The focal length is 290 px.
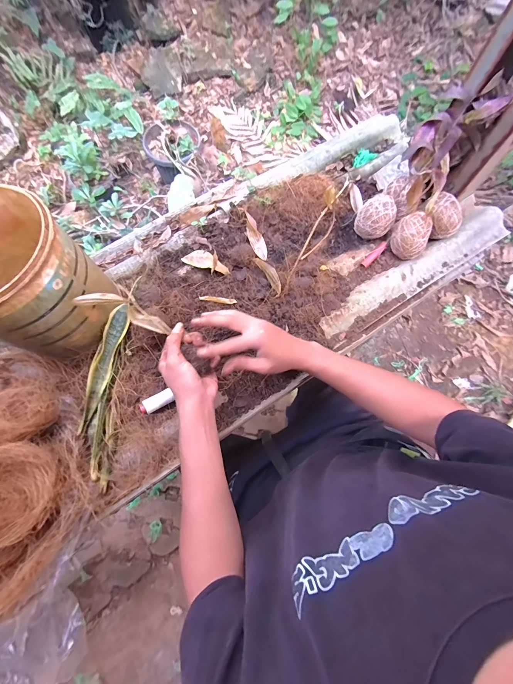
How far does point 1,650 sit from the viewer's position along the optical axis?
0.319m

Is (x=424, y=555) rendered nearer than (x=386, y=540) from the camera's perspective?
Yes

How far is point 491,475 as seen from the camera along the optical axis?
10.60 inches

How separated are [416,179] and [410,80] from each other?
94.19 inches

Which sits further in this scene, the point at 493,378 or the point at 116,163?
the point at 116,163

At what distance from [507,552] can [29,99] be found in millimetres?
2757

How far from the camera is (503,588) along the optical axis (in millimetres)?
168

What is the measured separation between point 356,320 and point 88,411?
0.446m

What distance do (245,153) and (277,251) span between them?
5.842ft

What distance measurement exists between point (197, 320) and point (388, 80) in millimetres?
2717

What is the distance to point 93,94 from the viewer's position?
1797mm

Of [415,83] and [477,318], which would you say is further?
[415,83]

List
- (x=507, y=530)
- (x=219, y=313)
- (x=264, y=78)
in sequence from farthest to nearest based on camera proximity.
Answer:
1. (x=264, y=78)
2. (x=219, y=313)
3. (x=507, y=530)

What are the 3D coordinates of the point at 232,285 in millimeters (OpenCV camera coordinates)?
(-43, -100, 507)

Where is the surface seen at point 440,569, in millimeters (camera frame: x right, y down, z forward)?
(125, 154, 194)

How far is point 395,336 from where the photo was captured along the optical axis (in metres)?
1.217

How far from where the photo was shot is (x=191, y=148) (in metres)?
1.630

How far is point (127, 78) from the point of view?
205.8cm

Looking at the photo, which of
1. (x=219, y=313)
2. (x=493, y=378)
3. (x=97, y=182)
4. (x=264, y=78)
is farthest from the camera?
(x=264, y=78)

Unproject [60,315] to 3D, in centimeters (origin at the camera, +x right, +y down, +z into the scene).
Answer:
(-26.1, -3.6, 38.1)

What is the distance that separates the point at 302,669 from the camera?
0.596ft

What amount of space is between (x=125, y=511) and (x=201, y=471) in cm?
89.4

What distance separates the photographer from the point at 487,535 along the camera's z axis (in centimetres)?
20.9
